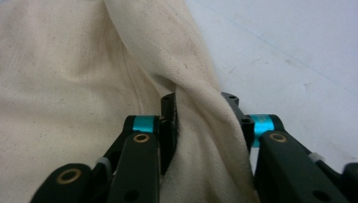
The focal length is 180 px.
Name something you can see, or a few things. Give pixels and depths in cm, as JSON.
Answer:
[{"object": "cloth", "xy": [198, 76], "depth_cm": 9.3}]

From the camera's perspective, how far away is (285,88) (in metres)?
0.123

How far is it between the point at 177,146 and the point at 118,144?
26 mm

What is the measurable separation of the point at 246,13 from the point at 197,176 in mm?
134

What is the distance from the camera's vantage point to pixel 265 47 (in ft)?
0.449

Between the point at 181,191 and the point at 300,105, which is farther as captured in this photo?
the point at 300,105

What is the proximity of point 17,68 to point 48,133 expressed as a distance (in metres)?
0.070

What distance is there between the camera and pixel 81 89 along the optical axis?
0.421 feet

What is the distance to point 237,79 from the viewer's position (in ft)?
0.422

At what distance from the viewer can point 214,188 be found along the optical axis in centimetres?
8.0

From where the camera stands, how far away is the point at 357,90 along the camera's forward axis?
0.119m

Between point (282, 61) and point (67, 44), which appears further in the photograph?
point (67, 44)

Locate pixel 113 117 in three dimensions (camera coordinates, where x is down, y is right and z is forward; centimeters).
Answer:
(1.0, -4.0, 11.3)

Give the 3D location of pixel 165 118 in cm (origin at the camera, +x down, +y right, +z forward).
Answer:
(0.8, -0.6, 8.4)

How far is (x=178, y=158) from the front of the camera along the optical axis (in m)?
0.083

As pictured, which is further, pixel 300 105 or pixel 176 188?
pixel 300 105

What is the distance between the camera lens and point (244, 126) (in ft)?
0.254

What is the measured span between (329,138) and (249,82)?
0.057m
